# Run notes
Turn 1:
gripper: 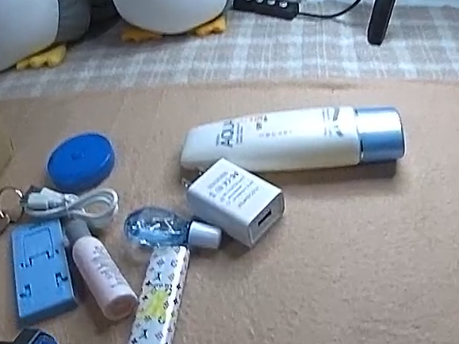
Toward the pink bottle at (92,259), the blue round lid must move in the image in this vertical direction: down.
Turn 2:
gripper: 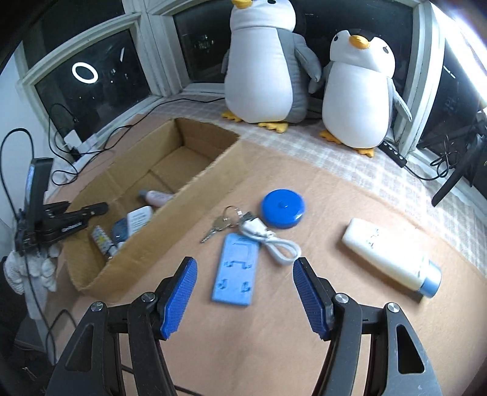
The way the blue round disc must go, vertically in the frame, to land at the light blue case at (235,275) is down.
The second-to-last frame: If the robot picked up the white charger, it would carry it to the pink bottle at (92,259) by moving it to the left in the frame.
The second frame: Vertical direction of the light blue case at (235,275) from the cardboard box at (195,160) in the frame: down
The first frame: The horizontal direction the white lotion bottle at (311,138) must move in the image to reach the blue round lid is left.
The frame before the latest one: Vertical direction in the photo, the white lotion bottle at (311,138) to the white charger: down.
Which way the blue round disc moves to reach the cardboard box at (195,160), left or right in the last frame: left.
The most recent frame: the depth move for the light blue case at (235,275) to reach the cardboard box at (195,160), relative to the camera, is farther
